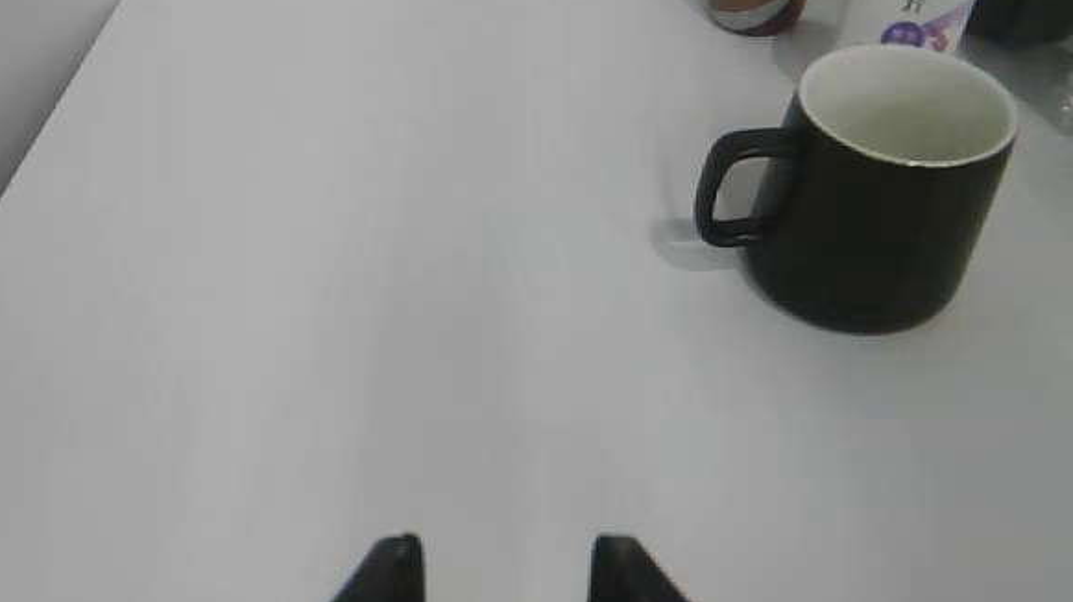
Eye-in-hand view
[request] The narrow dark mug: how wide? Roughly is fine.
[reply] Looks like 10 cm.
